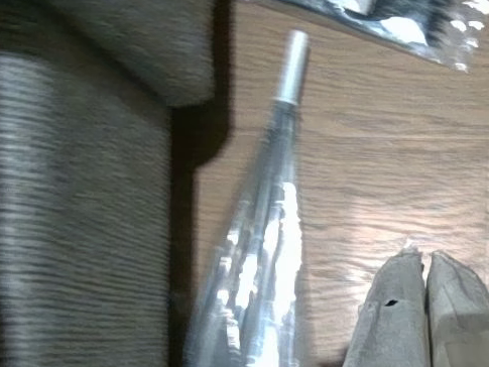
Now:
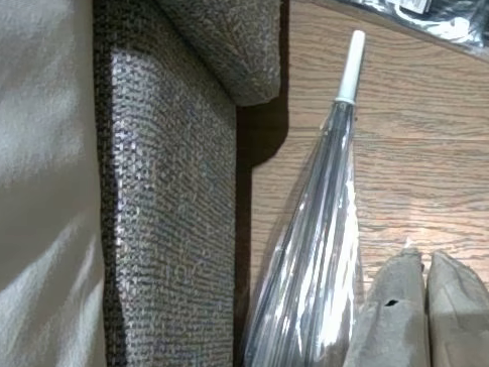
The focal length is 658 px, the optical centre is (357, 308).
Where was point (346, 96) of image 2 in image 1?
[287, 96]
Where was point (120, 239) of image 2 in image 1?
[5, 237]
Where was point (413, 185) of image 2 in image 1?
[357, 183]
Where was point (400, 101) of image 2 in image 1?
[344, 100]
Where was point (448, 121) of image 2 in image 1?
[391, 120]
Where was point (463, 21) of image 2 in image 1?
[406, 21]
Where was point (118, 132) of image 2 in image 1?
[0, 132]
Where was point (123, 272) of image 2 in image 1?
[10, 270]
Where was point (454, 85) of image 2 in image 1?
[397, 84]
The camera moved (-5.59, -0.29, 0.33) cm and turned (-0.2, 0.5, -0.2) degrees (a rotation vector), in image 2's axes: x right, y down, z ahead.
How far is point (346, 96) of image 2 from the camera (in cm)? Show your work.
Same point in image 1: (287, 96)
Lens distortion: small
Corrected for the turn = (287, 96) rotated by (0.2, -0.5, 0.2) degrees = (282, 93)
Parallax in x = 282 - 346 = -64 px
Pixels from centre = 282 - 357 = -75 px
Depth = (focal length * move right - pixels from centre * move ahead) / parallax = (658 * (-5.59) - (-75) * 0.33) / (-64) = (-3678.22 - (-24.75)) / (-64) = -3653.47 / (-64) = 57.1 cm
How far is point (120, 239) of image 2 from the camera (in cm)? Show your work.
Same point in image 1: (5, 237)
Lens distortion: small
Corrected for the turn = (5, 237) rotated by (0.2, -0.5, 0.2) degrees = (-2, 233)
Parallax in x = -2 - 120 = -122 px
Pixels from centre = -2 - 357 = -359 px
Depth = (focal length * move right - pixels from centre * move ahead) / parallax = (658 * (-5.59) - (-359) * 0.33) / (-122) = (-3678.22 - (-118.47)) / (-122) = -3559.75 / (-122) = 29.2 cm
